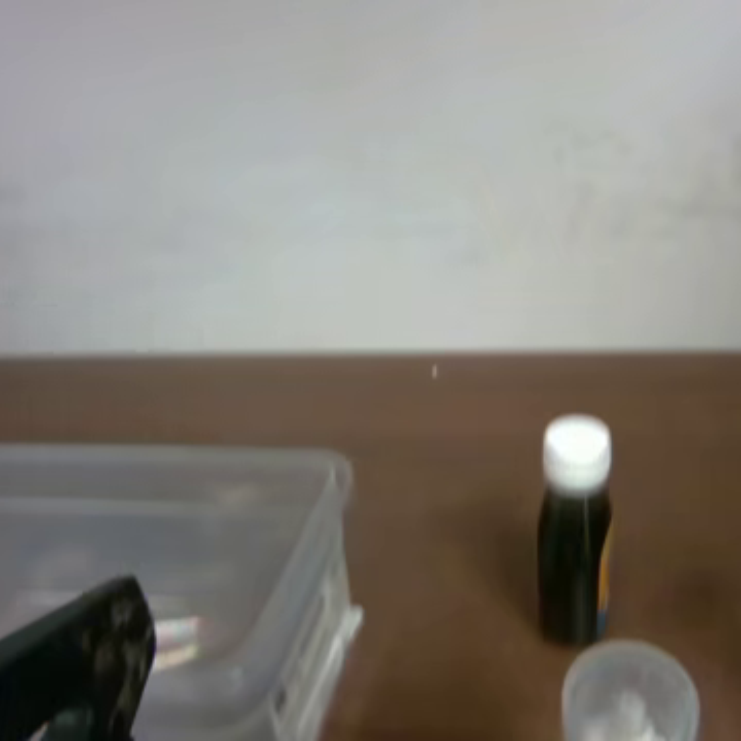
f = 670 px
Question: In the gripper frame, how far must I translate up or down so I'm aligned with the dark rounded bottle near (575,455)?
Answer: 8.4 cm down

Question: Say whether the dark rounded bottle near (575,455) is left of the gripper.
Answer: no

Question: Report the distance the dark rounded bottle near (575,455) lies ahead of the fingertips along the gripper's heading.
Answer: 17.8 cm

